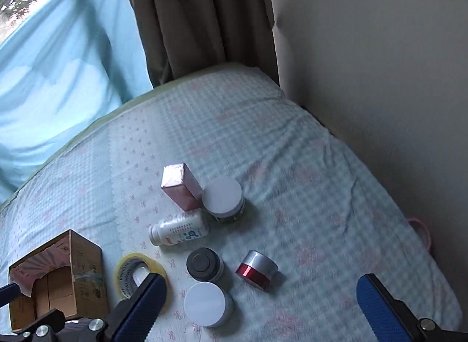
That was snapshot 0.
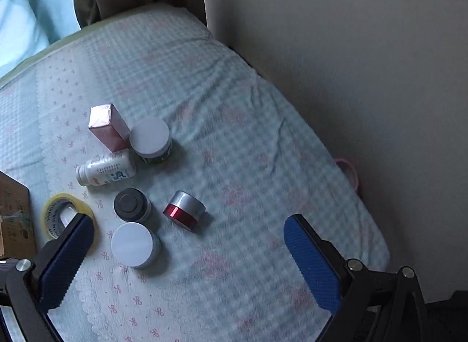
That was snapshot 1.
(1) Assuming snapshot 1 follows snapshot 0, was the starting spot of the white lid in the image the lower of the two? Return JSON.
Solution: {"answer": "yes"}
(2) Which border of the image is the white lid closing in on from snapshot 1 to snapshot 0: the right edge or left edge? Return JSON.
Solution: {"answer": "right edge"}
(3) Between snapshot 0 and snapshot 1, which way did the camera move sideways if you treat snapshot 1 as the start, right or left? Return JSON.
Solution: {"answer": "left"}
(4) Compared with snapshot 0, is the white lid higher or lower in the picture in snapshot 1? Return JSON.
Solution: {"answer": "higher"}
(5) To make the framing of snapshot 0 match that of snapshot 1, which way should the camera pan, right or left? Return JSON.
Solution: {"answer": "right"}
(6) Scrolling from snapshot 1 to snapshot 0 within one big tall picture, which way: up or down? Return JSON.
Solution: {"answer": "up"}
